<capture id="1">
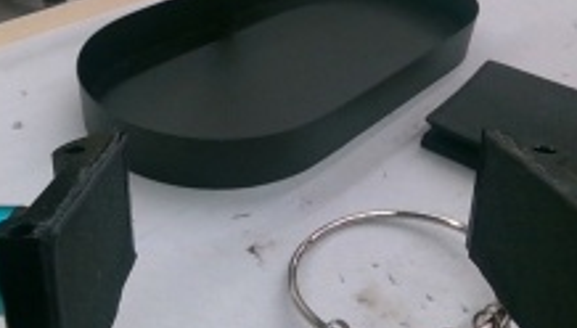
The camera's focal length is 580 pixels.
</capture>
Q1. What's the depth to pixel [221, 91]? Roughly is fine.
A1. 34 centimeters.

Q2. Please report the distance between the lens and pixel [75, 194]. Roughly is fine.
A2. 8 centimeters.

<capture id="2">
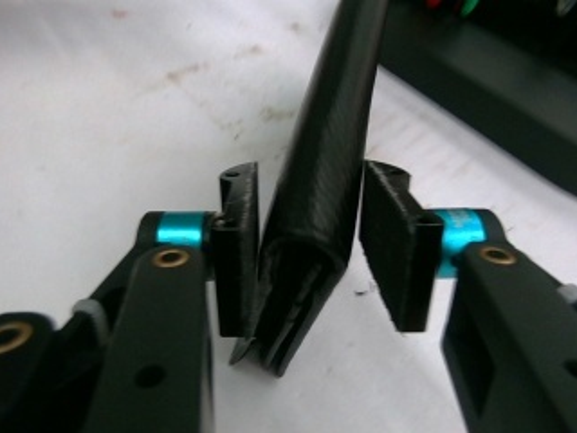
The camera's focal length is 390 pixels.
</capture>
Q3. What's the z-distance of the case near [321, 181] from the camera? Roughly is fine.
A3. 10 centimeters.

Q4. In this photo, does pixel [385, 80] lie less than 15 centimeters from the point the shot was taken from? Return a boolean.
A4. False

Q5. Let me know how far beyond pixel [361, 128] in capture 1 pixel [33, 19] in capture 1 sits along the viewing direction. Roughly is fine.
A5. 12 centimeters.

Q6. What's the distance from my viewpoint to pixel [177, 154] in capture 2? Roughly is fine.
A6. 21 centimeters.

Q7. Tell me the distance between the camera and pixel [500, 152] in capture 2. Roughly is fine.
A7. 25 centimeters.

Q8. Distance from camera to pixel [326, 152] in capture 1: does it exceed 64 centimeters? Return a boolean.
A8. False

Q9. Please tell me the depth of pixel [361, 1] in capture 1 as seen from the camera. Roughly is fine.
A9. 47 centimeters.

